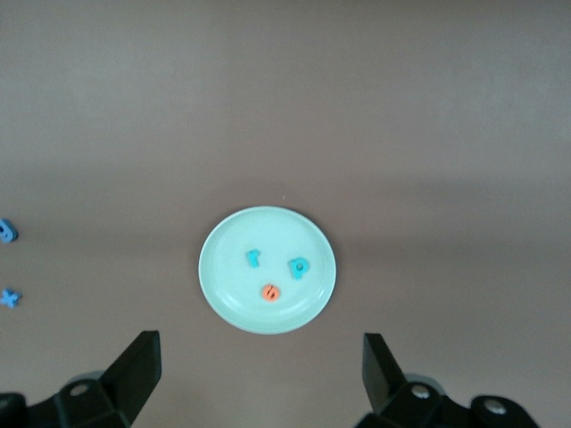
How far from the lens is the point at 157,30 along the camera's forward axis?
437mm

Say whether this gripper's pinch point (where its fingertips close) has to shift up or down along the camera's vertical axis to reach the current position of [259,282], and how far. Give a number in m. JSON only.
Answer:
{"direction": "down", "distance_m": 0.041}

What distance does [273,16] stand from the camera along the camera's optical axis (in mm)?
430

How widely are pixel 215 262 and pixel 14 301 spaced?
33.3 centimetres

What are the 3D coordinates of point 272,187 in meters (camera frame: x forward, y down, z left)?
(0.488, -0.039, 0.021)

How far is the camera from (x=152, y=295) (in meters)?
0.54

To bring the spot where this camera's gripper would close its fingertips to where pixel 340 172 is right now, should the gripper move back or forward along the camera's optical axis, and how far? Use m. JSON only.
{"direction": "forward", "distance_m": 0.316}

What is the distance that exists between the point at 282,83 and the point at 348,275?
28.9 cm

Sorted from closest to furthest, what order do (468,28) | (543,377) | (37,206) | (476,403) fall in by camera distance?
(476,403) < (468,28) < (37,206) < (543,377)

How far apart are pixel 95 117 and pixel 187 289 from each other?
0.28m

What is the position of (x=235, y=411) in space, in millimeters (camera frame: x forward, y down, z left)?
(591, 338, 91)

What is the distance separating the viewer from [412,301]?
52.6 cm

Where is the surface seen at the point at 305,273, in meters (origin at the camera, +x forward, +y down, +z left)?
(0.516, 0.086, -0.027)

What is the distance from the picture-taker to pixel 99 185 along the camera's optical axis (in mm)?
494

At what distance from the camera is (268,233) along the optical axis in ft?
1.65

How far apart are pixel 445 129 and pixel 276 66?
240 millimetres

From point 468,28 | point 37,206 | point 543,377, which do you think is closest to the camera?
point 468,28

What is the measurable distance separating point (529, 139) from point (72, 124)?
2.044 ft

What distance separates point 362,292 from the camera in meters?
0.53

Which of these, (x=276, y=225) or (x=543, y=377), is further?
(x=543, y=377)

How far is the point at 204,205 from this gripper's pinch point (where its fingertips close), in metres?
0.36

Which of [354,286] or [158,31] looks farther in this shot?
[354,286]

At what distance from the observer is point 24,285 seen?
1.770 ft

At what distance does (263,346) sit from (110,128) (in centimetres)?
39.8

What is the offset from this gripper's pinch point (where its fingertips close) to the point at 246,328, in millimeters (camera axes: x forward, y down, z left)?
(362, 113, 52)

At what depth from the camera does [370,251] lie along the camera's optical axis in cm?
50.9
